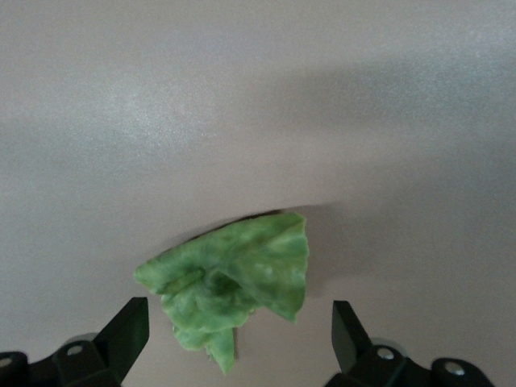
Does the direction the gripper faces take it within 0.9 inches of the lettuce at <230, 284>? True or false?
True
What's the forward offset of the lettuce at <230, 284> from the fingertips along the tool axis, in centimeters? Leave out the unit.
2.2
